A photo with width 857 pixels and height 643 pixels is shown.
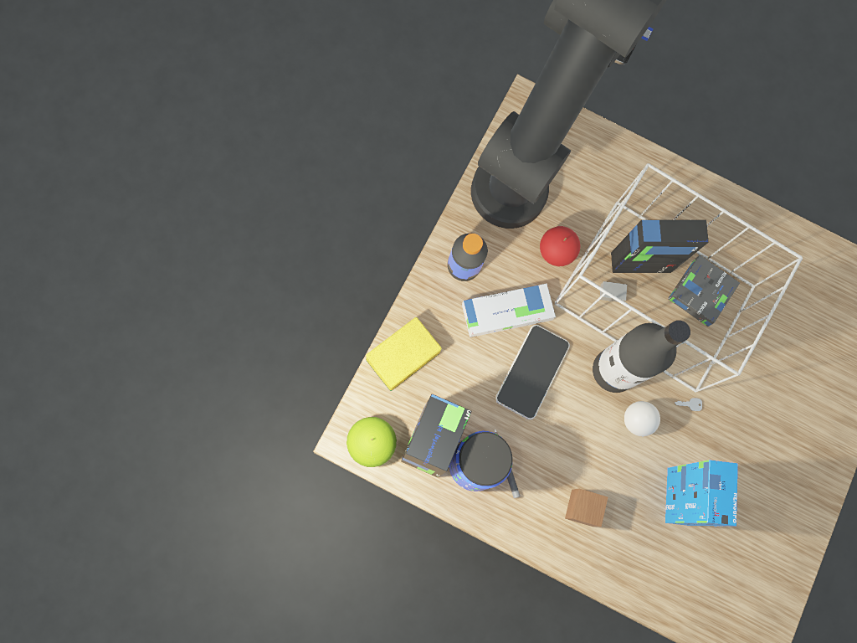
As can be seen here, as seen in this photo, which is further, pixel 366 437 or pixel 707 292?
pixel 707 292

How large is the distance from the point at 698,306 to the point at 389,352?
52.5 centimetres

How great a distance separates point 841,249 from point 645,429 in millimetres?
510

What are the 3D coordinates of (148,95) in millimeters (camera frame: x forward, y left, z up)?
(2227, 718, 581)

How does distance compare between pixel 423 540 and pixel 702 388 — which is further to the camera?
pixel 423 540

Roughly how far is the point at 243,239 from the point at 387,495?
0.722 metres

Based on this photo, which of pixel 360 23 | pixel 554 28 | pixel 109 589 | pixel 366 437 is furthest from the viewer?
pixel 360 23

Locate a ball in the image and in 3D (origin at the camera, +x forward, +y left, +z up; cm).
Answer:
(642, 419), at (137.8, -33.9, -15.5)

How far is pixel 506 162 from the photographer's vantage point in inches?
52.07

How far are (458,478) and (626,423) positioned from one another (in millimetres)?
293

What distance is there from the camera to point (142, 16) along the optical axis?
89.62 inches

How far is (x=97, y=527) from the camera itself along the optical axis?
6.488 feet

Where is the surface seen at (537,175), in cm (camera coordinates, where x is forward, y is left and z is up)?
(131.3, -16.5, 22.1)

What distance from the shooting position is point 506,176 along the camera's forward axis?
4.392ft

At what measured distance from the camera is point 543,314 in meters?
1.436

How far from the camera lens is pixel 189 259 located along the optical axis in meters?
2.137

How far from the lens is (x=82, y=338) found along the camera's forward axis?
2.072 metres

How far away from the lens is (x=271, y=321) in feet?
6.950
